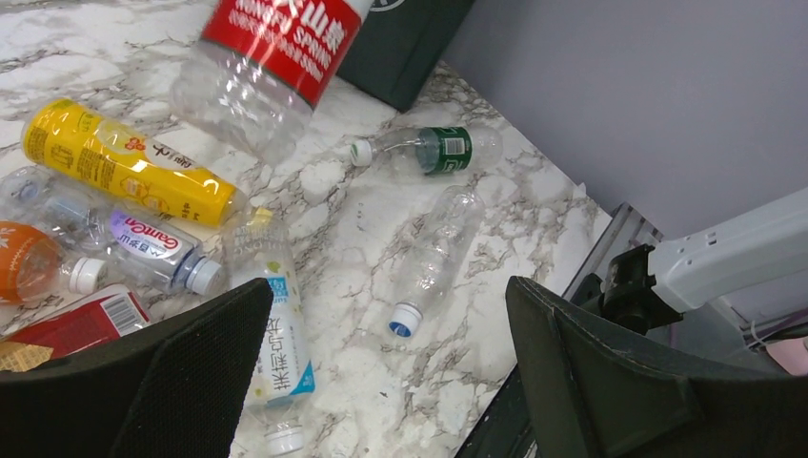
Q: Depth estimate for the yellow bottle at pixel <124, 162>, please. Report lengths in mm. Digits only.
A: 373
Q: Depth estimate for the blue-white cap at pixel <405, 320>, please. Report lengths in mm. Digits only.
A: 418
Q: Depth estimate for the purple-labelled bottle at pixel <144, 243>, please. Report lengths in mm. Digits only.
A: 349
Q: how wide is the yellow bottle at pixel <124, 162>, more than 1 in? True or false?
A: True
